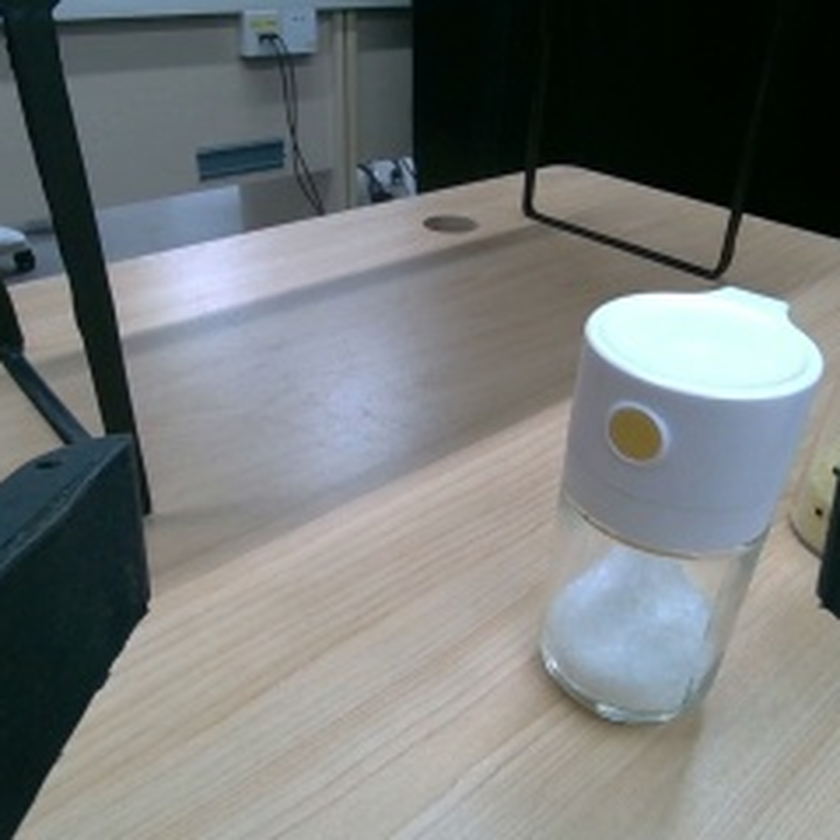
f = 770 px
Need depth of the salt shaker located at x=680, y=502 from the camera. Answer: About 23 centimetres.
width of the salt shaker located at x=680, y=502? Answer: Close to 7 centimetres.
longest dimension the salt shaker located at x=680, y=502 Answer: Around 16 centimetres, longest side.
